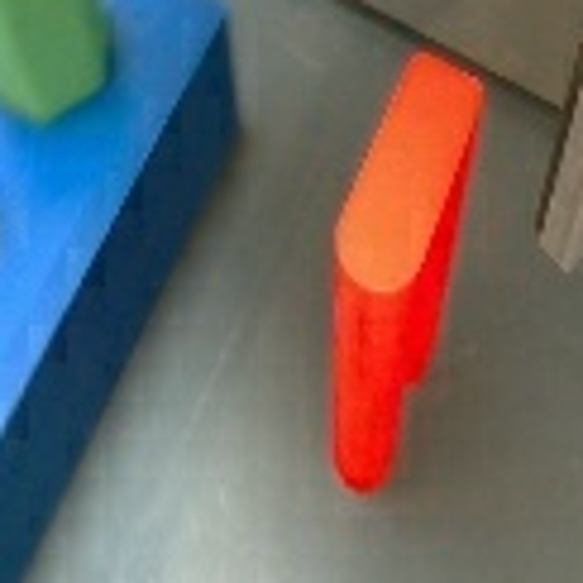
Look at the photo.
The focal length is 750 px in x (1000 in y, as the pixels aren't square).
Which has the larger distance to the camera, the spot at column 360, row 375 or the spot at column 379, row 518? That's the spot at column 379, row 518.
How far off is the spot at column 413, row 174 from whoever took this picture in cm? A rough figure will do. Depth: 17 cm.
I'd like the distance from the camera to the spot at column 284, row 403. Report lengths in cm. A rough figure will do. Close to 26 cm.
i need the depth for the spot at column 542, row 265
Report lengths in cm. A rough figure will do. About 27 cm from the camera.
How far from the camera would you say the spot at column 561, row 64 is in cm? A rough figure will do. Maybe 29 cm.
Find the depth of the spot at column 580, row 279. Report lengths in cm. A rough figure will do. I'd say 27 cm.
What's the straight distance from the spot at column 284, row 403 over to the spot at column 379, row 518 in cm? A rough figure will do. 4 cm
